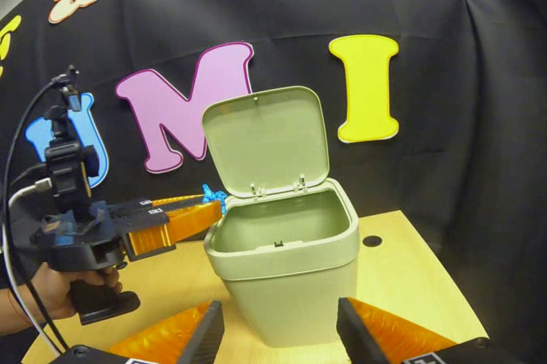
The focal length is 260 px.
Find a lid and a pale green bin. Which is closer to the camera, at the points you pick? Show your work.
Lid: pixel (263, 126), depth ≈ 37.7 cm
Pale green bin: pixel (289, 273), depth ≈ 27.8 cm
Compare the depths: 27.8 < 37.7
Closer to the camera: pale green bin
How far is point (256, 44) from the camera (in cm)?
44.5
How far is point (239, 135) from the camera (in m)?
0.39
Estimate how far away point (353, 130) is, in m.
0.55
